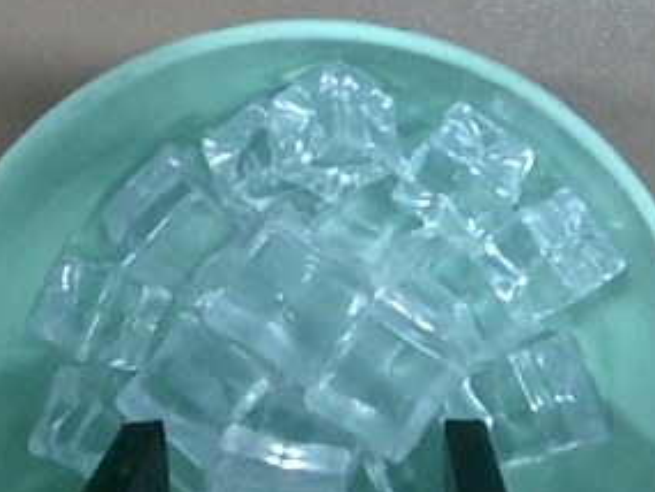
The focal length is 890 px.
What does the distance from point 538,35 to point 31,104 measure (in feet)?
0.37

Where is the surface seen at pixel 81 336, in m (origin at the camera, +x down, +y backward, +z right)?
(0.017, -0.178, -0.048)

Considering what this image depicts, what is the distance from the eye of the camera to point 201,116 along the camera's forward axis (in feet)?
0.54

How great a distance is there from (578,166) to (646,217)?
0.01m

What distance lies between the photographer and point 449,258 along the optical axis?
6.43 inches

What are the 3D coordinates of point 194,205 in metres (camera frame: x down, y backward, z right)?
(-0.008, -0.171, -0.025)

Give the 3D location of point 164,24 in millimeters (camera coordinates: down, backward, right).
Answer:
(-48, -190, -35)

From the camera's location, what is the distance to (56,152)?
6.06 inches

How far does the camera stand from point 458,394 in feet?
0.56

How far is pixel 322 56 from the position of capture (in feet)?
0.48

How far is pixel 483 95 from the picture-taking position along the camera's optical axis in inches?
5.53

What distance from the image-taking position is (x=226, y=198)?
17.0cm

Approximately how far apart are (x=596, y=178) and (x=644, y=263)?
1.7cm

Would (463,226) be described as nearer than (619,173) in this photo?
No

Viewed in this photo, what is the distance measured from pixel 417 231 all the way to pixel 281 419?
43 mm

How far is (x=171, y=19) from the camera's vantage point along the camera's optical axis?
7.45 inches

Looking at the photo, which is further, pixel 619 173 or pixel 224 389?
pixel 224 389

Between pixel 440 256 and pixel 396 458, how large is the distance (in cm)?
3.9

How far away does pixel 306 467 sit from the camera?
166mm

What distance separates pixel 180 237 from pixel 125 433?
0.04 m
